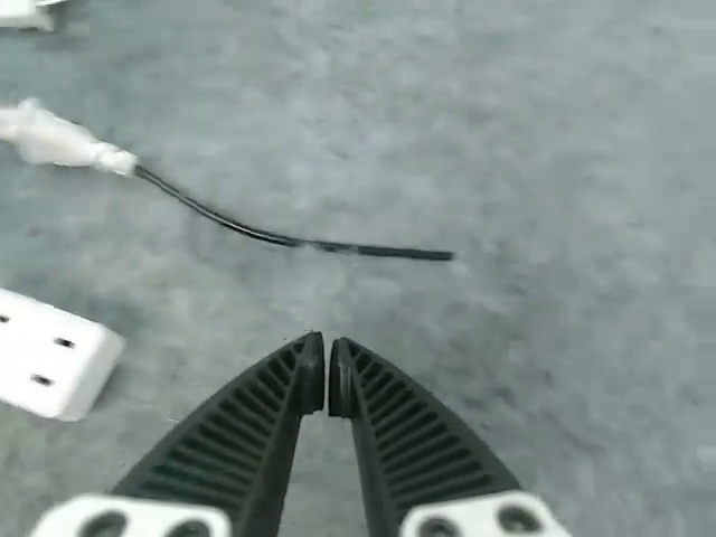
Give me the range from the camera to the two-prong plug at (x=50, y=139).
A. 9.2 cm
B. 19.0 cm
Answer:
B. 19.0 cm
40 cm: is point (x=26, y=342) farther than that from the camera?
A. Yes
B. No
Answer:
B. No
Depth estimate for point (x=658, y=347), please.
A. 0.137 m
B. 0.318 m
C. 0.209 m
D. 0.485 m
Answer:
C. 0.209 m
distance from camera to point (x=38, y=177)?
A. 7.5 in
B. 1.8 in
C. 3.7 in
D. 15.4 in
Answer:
A. 7.5 in
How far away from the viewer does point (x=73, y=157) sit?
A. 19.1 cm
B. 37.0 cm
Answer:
A. 19.1 cm
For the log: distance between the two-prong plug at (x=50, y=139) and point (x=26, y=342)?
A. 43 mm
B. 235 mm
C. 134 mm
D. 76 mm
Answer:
D. 76 mm
